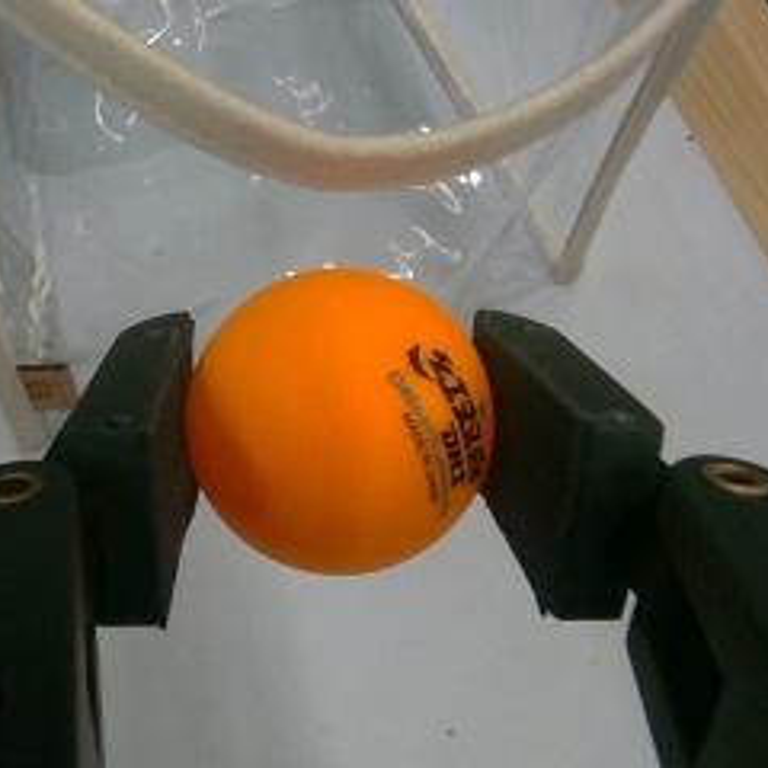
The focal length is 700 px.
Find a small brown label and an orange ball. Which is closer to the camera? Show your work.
Small brown label: pixel (46, 379), depth ≈ 24.3 cm
Orange ball: pixel (337, 408), depth ≈ 8.5 cm
Compare the depths: 8.5 < 24.3
Answer: orange ball
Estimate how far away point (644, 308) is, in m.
0.304
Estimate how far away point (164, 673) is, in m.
0.254
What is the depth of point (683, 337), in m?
0.299
